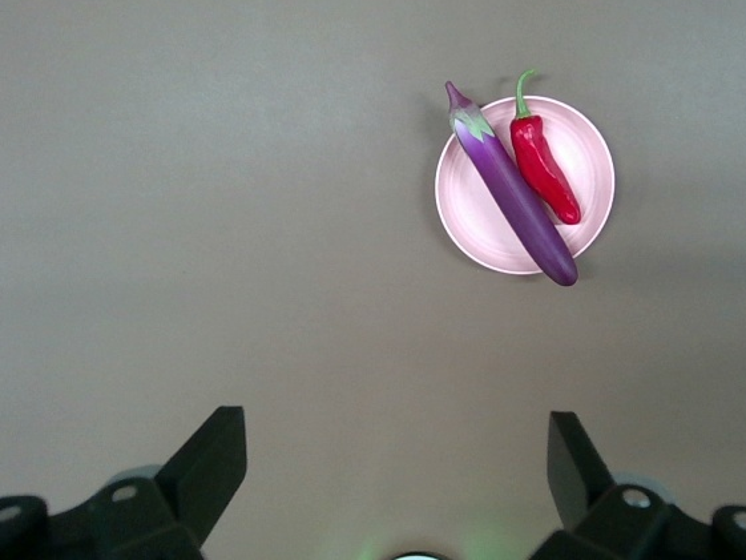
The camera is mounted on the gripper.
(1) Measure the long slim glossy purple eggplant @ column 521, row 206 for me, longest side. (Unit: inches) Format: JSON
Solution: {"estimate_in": 10.0}
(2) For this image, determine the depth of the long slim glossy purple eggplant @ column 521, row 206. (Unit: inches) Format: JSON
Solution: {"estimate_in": 21.7}
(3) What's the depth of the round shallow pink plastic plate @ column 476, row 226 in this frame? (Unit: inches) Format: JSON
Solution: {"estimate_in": 23.8}
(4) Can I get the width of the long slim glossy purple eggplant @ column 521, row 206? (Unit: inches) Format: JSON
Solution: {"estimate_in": 1.4}
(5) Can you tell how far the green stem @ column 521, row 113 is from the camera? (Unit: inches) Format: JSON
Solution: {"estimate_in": 21.8}
